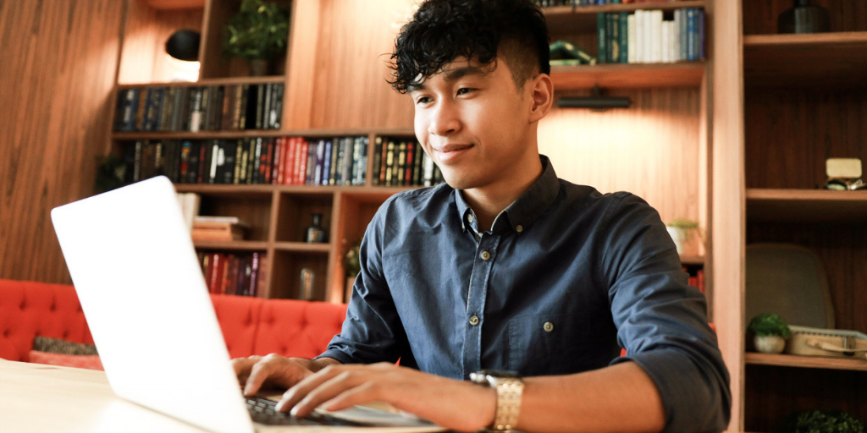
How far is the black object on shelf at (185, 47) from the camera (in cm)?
348.6
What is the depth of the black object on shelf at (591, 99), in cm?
293.4
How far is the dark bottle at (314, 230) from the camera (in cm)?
306.2
